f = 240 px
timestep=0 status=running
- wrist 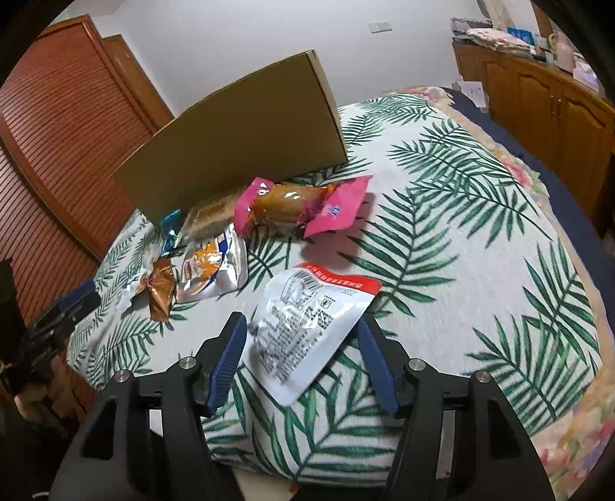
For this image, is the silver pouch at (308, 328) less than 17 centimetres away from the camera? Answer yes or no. Yes.
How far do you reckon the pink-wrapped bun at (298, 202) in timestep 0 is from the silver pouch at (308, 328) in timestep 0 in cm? 9.7
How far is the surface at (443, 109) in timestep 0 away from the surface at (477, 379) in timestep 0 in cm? 113.9
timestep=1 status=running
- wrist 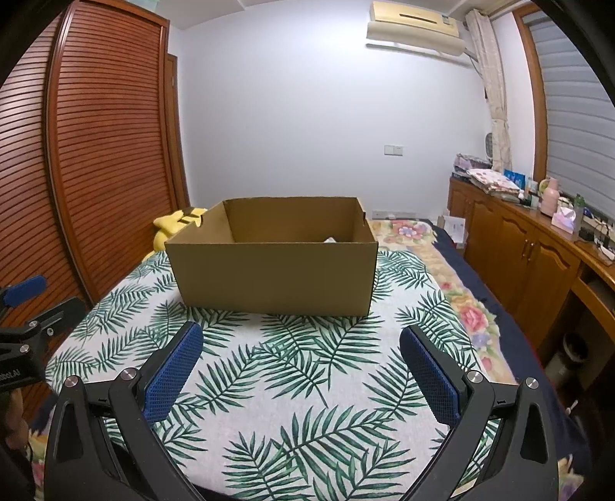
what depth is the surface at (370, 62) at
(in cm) 151.5
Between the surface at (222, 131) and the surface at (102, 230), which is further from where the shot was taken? surface at (222, 131)
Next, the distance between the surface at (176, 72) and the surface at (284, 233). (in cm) 230.8
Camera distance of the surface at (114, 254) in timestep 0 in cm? 37.5
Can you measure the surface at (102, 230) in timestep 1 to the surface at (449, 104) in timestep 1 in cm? 260.7
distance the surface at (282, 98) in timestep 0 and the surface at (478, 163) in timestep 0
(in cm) 19.2
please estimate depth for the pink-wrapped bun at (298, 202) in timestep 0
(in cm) 17.3
